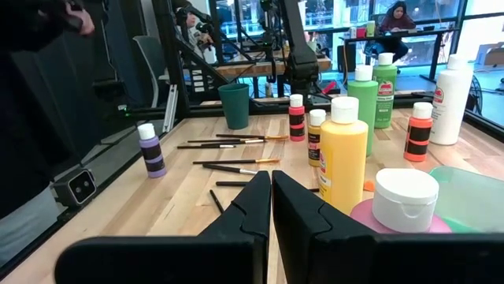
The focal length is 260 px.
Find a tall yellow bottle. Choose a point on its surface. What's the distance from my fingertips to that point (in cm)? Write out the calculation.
Where the fingertips would meet: at (276, 185), depth: about 10.9 cm
Tall yellow bottle: at (343, 130), depth: about 25.9 cm
Forward = object depth - fingertip depth = 25.9 - 10.9 = 15.0 cm
Right of the fingertips: about 8.3 cm
Down from the fingertips: about -2.9 cm
Distance = sqrt(forward^2 + right^2 + down^2) = sqrt(15.0^2 + 8.3^2 + (-2.9)^2) = 17.4 cm
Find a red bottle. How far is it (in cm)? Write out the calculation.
Pixel: (296, 109)
Opposite edges: (296, 95), (296, 140)
Size in pixels = 140 - 95 = 45 px
Actual size: about 10.1 cm
Distance = focal length * actual size / size in pixels = 260 * 10.1 / 45 = 58.4 cm
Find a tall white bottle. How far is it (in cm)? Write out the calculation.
Pixel: (455, 77)
Opposite edges: (439, 143), (460, 56)
Size in pixels = sqrt((460 - 439)^2 + (143 - 56)^2) = 89 px
Actual size: about 16.0 cm
Distance = focal length * actual size / size in pixels = 260 * 16.0 / 89 = 46.7 cm
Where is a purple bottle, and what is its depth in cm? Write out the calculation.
Pixel: (150, 140)
Opposite edges: (144, 124), (158, 177)
Size in pixels = sqrt((158 - 144)^2 + (177 - 124)^2) = 55 px
Actual size: about 10.4 cm
Distance = focal length * actual size / size in pixels = 260 * 10.4 / 55 = 49.2 cm
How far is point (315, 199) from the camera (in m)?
0.077
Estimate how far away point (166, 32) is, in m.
0.700
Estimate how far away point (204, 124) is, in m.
0.737
